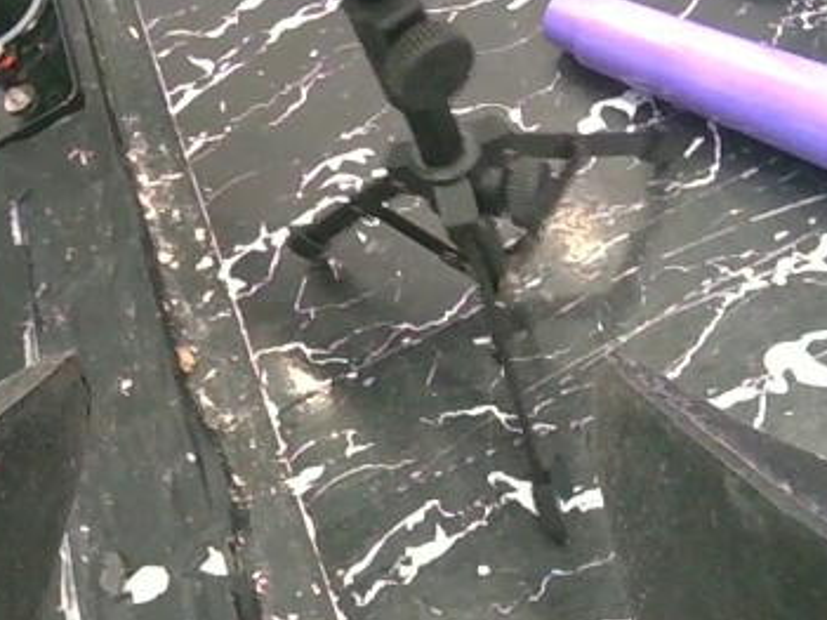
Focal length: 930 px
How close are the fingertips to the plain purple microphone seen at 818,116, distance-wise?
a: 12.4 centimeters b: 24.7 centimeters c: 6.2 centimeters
b
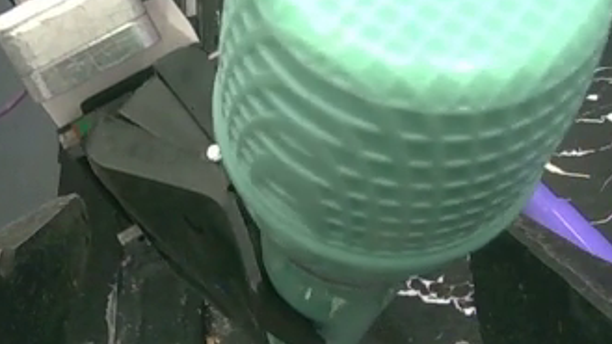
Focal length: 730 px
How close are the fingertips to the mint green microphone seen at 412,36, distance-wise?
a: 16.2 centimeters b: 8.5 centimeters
b
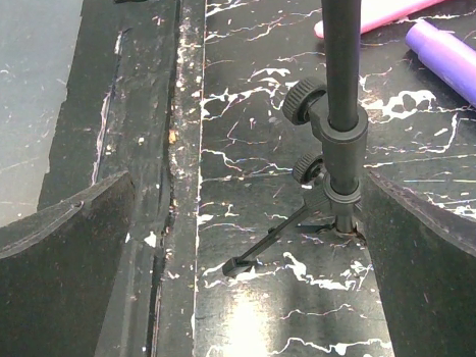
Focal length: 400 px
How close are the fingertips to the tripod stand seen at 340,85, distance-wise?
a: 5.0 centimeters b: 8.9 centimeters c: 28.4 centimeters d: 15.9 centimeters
a
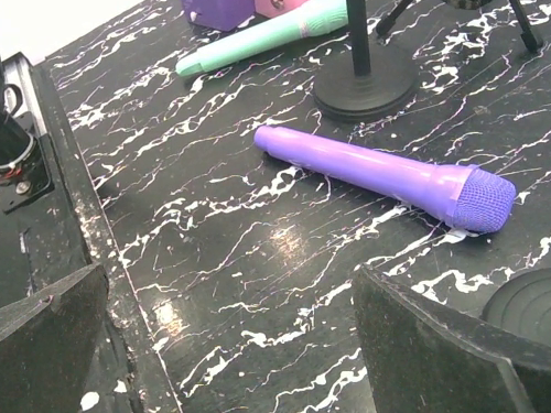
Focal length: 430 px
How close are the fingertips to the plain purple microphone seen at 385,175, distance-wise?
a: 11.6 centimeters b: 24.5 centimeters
b
